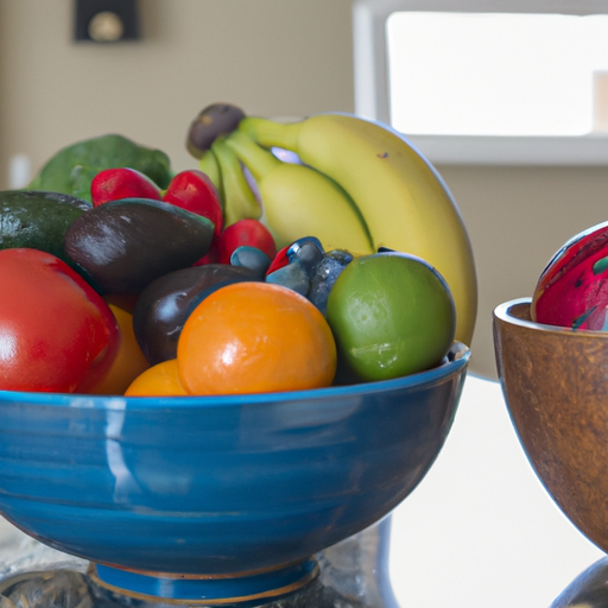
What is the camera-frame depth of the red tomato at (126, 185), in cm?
86.5
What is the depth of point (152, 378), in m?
0.71
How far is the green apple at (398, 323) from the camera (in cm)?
71.6
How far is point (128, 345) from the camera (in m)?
0.77
